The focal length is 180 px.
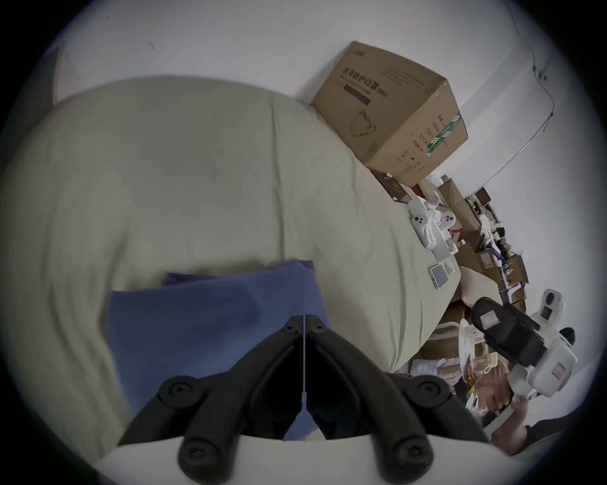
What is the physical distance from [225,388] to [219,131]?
1.416ft

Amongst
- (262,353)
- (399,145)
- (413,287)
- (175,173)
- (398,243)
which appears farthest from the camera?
(399,145)

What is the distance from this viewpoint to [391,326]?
27.9 centimetres

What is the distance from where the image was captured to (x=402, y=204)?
2.065ft

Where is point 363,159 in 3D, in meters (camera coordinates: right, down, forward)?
(0.236, -0.332, 0.639)

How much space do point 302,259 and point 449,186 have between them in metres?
1.633

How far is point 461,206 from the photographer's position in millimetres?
1070

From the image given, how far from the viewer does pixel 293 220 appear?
0.285 metres

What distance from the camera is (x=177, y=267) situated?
0.537ft

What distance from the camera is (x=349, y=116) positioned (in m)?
0.659

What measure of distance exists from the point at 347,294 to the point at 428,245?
468 millimetres

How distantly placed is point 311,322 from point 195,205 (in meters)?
0.213

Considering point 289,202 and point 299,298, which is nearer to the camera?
point 299,298

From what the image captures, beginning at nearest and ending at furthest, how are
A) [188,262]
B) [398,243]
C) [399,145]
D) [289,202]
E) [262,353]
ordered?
[262,353]
[188,262]
[289,202]
[398,243]
[399,145]

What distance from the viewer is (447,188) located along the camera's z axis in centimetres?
117.6

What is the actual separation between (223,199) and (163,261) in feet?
0.403

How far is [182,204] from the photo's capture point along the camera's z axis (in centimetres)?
20.1

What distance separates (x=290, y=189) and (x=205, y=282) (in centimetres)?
22.6

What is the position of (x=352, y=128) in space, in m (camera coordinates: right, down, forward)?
(0.212, -0.496, 0.656)

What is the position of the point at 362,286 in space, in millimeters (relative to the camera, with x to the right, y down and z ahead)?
(99, 73, 290)

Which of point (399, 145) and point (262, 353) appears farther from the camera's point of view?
point (399, 145)

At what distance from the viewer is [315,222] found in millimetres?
308
